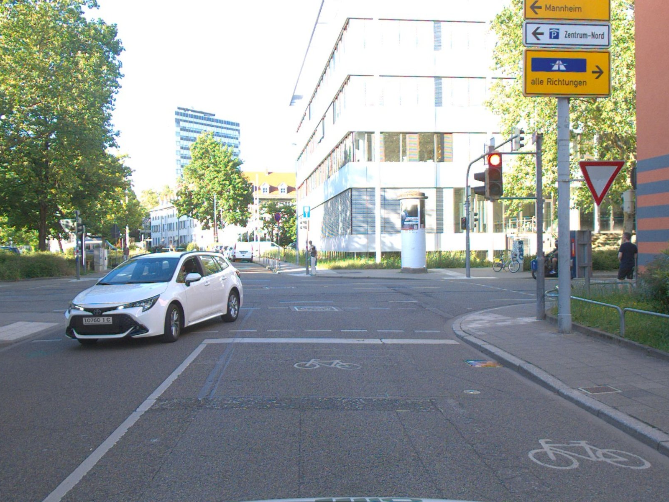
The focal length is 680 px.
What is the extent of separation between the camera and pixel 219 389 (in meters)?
7.34

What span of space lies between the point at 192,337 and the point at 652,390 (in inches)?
292

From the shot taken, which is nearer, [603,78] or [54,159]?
[603,78]

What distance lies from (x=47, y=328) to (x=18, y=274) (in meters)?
22.0

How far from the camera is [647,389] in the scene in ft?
23.4

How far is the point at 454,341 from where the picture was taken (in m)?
11.4

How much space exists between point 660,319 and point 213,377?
6672 mm

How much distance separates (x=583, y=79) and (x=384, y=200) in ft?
119

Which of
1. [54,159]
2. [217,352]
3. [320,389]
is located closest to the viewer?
[320,389]

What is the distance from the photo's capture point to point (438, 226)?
1885 inches

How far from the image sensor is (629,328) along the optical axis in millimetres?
10173

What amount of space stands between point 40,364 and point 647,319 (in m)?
9.20

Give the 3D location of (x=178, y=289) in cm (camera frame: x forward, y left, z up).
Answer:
(1168, 270, -63)

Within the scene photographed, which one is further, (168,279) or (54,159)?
(54,159)

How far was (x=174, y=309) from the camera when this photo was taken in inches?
447

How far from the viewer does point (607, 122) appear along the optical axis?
32723mm

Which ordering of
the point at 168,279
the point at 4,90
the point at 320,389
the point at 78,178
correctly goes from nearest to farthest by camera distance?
the point at 320,389
the point at 168,279
the point at 4,90
the point at 78,178

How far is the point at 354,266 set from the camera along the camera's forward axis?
4082 cm

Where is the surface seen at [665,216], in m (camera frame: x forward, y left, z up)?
(16.28, -7.97, 0.79)

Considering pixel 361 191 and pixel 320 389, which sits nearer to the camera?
pixel 320 389

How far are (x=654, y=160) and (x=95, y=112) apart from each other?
2574 centimetres

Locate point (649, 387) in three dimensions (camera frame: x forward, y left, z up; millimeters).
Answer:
(7257, -3384, -1396)

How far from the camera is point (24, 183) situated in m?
45.4
